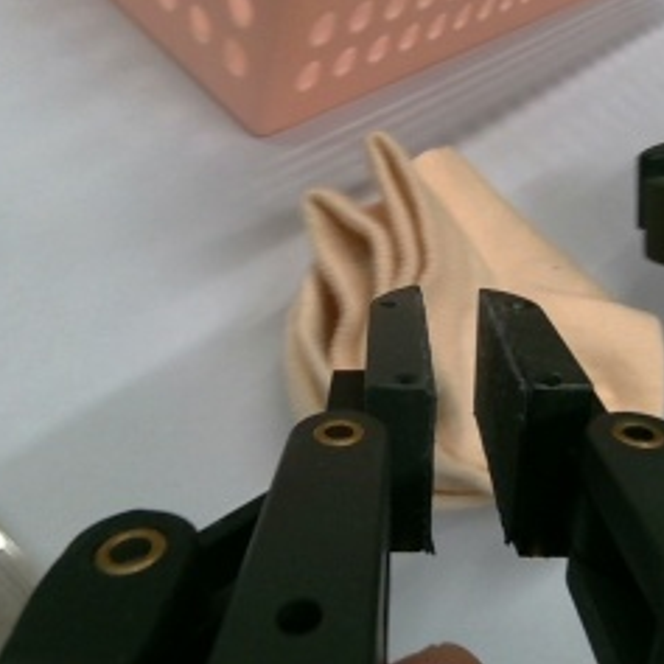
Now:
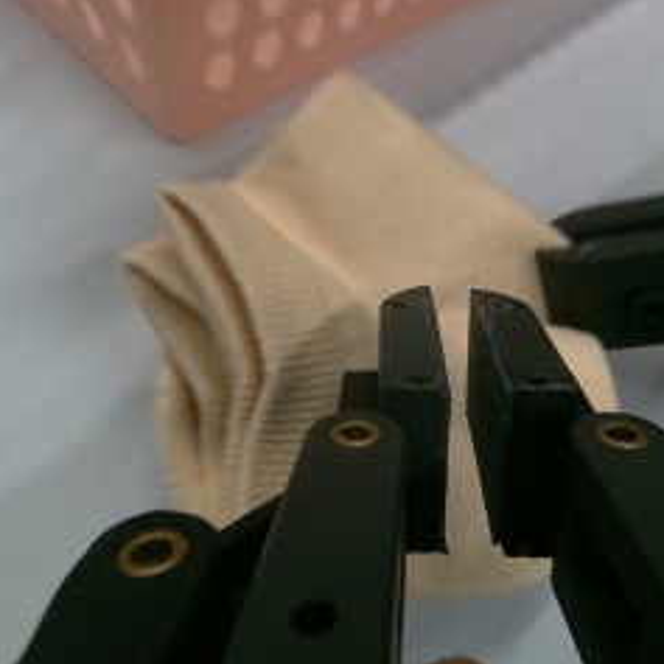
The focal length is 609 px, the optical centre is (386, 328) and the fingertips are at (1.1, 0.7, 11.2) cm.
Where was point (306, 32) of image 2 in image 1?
[376, 49]
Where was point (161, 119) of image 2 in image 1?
[249, 114]
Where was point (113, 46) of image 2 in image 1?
[216, 47]
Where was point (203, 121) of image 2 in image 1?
[286, 120]
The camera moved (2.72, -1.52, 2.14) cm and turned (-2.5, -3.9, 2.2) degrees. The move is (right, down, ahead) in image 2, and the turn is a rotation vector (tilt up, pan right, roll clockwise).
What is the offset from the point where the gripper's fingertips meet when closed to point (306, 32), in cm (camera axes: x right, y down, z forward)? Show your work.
In image 1: (376, 49)
Lens distortion: small
Corrected for the turn = (376, 49) rotated by (2.5, 3.9, -2.2) degrees = (406, 16)
Shift in x = 406 - 306 = 100 px
Pixels from centre = 406 - 386 = 20 px
Depth = (focal length * move right - pixels from centre * move ahead) / shift = (609 * 2.72 - 20 * 2.14) / 100 = (1656.48 - 42.8) / 100 = 1613.68 / 100 = 16.1 cm
Right of the camera = (x - centre x) * depth / focal length = (306 - 386) * 16.1 / 609 = -2.1 cm
Down from the camera = (y - centre y) * depth / focal length = (32 - 328) * 16.1 / 609 = -7.8 cm
From the fingertips = (right, down, depth) - fingertips = (-2.1, -7.8, 16.1) - (1.1, 0.7, 11.2) = (-3.2, -8.5, 4.9) cm
Would the fingertips close on that exact spot? no
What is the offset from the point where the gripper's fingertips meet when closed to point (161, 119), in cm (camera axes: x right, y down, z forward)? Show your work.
In image 1: (249, 114)
Lens distortion: small
Corrected for the turn = (249, 114) rotated by (2.5, 3.9, -2.2) degrees = (282, 91)
Shift in x = 282 - 161 = 121 px
Pixels from centre = 282 - 386 = -104 px
Depth = (focal length * move right - pixels from centre * move ahead) / shift = (609 * 2.72 - (-104) * 2.14) / 121 = (1656.48 - (-222.56)) / 121 = 1879.04 / 121 = 15.5 cm
Right of the camera = (x - centre x) * depth / focal length = (161 - 386) * 15.5 / 609 = -5.7 cm
Down from the camera = (y - centre y) * depth / focal length = (119 - 328) * 15.5 / 609 = -5.3 cm
From the fingertips = (right, down, depth) - fingertips = (-5.7, -5.3, 15.5) - (1.1, 0.7, 11.2) = (-6.8, -6.0, 4.3) cm
Would the fingertips close on that exact spot? no
